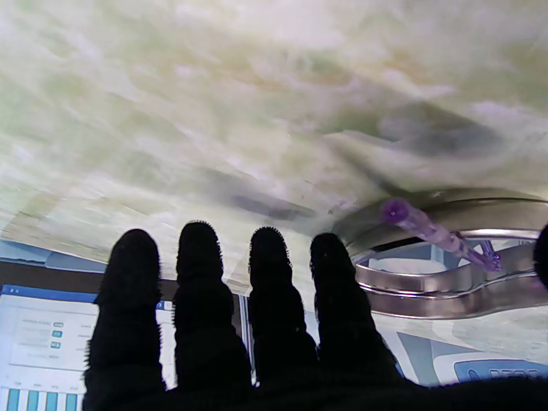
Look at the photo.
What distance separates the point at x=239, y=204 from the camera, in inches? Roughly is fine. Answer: 7 inches.
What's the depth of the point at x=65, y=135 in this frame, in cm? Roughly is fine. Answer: 15 centimetres.
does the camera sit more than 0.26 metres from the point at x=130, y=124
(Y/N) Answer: N.
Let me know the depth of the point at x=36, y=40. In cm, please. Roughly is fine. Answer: 10 centimetres.
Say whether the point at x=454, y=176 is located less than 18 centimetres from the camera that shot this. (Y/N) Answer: Y.
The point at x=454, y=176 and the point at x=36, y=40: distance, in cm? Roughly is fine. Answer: 16 centimetres.
